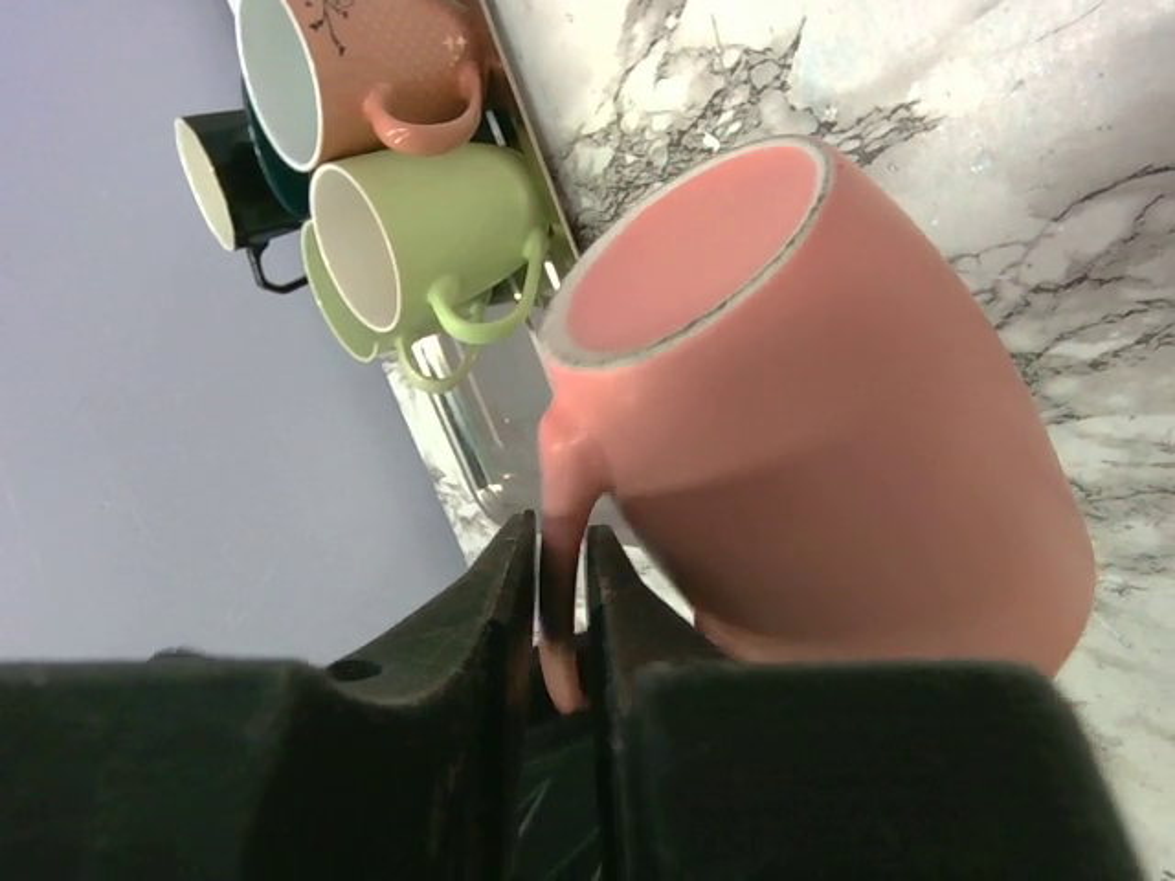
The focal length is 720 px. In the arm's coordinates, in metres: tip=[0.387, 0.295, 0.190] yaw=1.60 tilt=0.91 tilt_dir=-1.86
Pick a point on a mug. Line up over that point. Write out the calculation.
Mug: at (801, 412)
Where the gripper would land: (977, 308)
Gap right in the image ≈ 0.042 m (measured parallel to the ground, though from here the point appears left of the landing spot)
Gap up in the image ≈ 0.047 m (measured parallel to the ground, though from here the point appears below the landing spot)
Image right, in the arm's axes = (cos(yaw), sin(yaw)) = (cos(1.60), sin(1.60)) = (-0.029, 1.000)
Image up, in the arm's axes = (-sin(yaw), cos(yaw)) = (-1.000, -0.029)
Move = gap right * image right + gap up * image up = 0.042 * (-0.029, 1.000) + 0.047 * (-1.000, -0.029) = (-0.048, 0.041) m
Goal = tip + move = (0.387, 0.295) + (-0.048, 0.041) = (0.339, 0.336) m
Length of the move = sqrt((-0.048)^2 + 0.041^2) = 0.063 m
Lined up already (within 0.02 m)? 0.063 >= 0.02, so no
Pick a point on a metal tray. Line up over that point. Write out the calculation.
Metal tray: at (491, 413)
Where the gripper would land: (977, 308)
Gap right in the image ≈ -0.316 m
Gap up in the image ≈ -0.192 m
Image right, in the arm's axes = (cos(yaw), sin(yaw)) = (cos(1.60), sin(1.60)) = (-0.029, 1.000)
Image up, in the arm's axes = (-sin(yaw), cos(yaw)) = (-1.000, -0.029)
Move = gap right * image right + gap up * image up = -0.316 * (-0.029, 1.000) + (-0.192) * (-1.000, -0.029) = (0.201, -0.310) m
Goal = tip + move = (0.387, 0.295) + (0.201, -0.310) = (0.588, -0.015) m
Length of the move = sqrt(0.201^2 + (-0.310)^2) = 0.369 m
Lined up already (within 0.02 m)? 0.369 >= 0.02, so no
